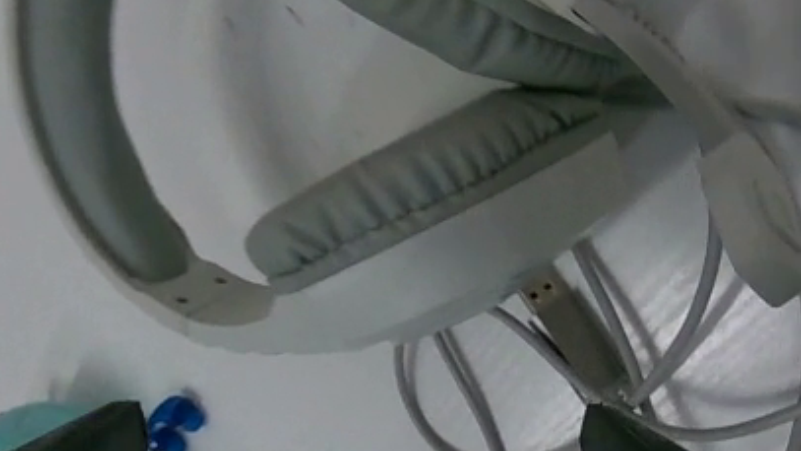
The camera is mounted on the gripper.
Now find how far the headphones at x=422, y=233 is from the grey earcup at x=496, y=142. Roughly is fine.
approx 1 in
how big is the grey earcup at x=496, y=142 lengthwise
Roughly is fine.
It comes to about 4 in.
